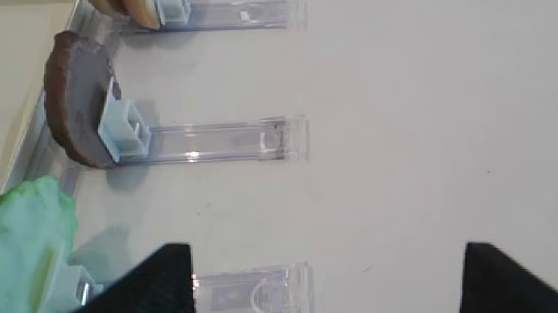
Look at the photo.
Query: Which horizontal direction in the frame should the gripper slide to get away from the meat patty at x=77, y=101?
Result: right
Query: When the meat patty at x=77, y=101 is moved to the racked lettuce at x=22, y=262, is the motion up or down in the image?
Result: down
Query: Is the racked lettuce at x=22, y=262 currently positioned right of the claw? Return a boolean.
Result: false
